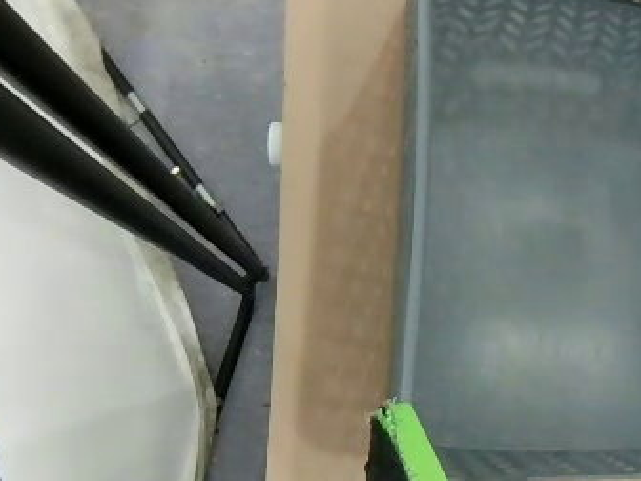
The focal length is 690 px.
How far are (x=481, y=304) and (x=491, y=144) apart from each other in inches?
3.68

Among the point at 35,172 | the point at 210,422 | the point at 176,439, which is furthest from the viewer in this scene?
the point at 210,422

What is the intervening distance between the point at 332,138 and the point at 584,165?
0.506 feet

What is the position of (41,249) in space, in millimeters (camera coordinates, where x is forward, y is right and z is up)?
(733, -312, -10)

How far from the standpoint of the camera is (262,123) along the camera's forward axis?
4.309 feet

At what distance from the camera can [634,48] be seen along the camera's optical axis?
412mm

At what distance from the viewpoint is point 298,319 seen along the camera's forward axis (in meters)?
0.39

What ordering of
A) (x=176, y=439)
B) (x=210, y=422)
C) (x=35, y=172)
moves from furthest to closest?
(x=210, y=422) > (x=176, y=439) > (x=35, y=172)

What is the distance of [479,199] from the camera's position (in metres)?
0.40

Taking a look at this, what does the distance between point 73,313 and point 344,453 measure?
490 millimetres

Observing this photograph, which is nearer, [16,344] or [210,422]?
[16,344]

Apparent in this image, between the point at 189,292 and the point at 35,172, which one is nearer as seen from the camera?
the point at 35,172

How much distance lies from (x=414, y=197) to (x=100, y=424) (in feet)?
2.00

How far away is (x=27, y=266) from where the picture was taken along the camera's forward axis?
68.2 centimetres

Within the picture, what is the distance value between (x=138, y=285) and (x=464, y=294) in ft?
2.50

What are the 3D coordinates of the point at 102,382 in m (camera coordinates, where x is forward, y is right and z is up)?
(0.785, -0.257, -0.171)

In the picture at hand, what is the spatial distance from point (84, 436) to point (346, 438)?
444mm

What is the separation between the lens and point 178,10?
134.7 centimetres

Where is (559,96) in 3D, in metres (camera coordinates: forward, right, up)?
(0.406, 0.150, 0.087)

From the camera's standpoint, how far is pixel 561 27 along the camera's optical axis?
0.41 m

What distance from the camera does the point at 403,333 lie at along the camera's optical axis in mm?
269

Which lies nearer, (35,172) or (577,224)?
(35,172)

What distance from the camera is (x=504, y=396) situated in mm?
381
